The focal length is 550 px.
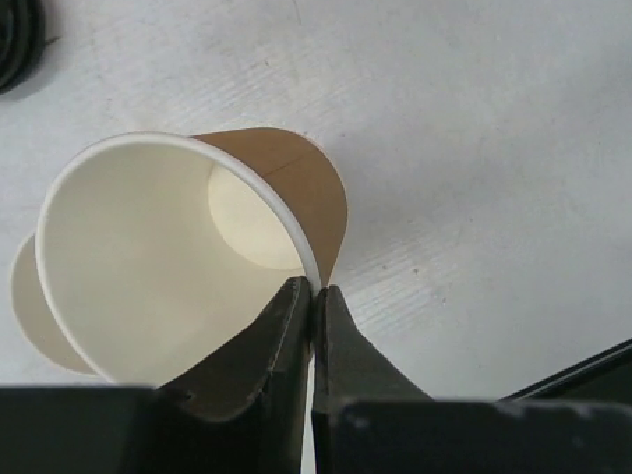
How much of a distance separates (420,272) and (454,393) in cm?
8.8

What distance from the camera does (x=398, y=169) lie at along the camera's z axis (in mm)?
349

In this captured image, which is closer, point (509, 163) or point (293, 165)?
point (293, 165)

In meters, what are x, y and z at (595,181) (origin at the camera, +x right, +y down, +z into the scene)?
(0.178, -0.035, 0.343)

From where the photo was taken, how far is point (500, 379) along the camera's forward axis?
368 millimetres

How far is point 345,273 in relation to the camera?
36.1 cm

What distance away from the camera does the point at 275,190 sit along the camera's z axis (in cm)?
13.8

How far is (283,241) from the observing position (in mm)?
216

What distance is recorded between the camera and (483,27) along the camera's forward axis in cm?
33.2

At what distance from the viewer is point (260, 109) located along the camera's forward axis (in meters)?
0.348

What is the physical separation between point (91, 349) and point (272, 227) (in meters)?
0.079

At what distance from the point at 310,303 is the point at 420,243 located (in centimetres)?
23.6

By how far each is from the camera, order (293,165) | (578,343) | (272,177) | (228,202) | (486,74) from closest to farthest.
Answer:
1. (272,177)
2. (293,165)
3. (228,202)
4. (486,74)
5. (578,343)

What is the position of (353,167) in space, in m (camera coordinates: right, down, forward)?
(0.024, -0.044, 0.350)

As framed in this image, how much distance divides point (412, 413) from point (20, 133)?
389 mm

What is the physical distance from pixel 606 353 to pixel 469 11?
24.1 centimetres

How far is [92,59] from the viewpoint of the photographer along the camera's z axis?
0.349m

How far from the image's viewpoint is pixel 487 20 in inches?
13.05

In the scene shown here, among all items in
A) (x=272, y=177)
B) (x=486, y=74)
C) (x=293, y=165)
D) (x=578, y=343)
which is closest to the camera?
(x=272, y=177)

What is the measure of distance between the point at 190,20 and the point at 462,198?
205 mm

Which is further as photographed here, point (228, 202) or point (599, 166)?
point (599, 166)

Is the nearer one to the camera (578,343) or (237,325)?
(237,325)

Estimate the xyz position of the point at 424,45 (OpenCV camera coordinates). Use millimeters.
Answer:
(68, -119, 336)
